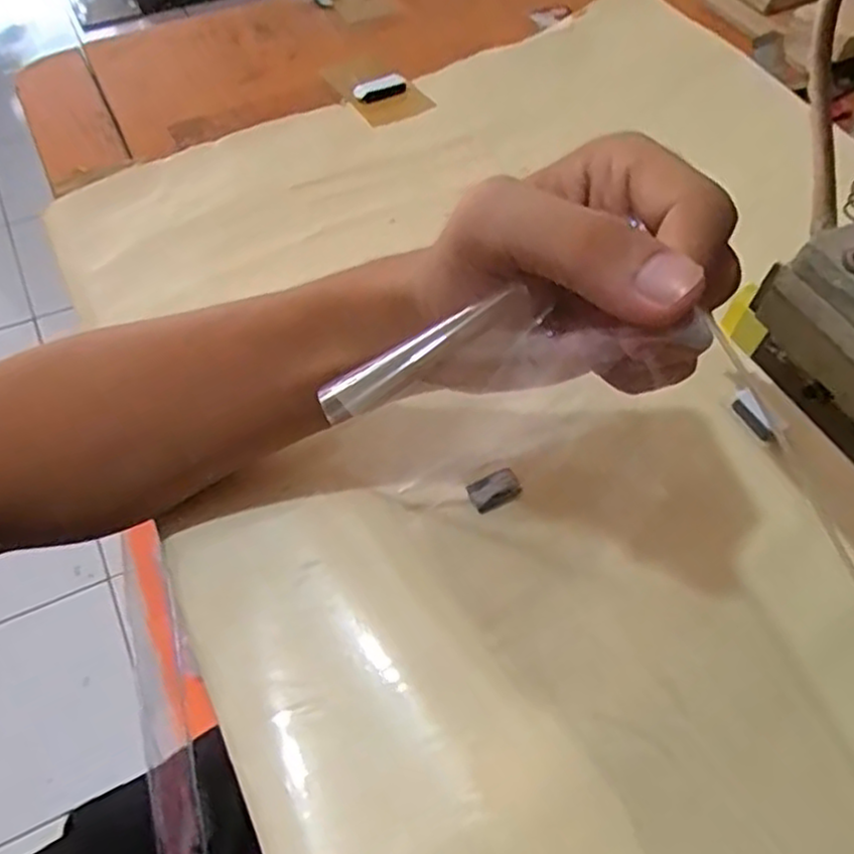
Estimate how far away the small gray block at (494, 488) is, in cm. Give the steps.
Endpoints: (470, 502), (518, 479)
True span ≈ 2.3 cm
Apparent span = √((518 - 470)² + (502 - 479)²) = 53 px
Focal length ≈ 730 px
Distance = focal length · true span / apparent span = 730 · 2.3 / 53 = 31.7 cm
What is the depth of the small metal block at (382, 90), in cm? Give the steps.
Endpoints: (353, 96), (406, 80)
True span ≈ 3.7 cm
Apparent span = √((406 - 353)² + (96 - 80)²) = 55 px
Distance = focal length · true span / apparent span = 730 · 3.7 / 55 = 49.1 cm
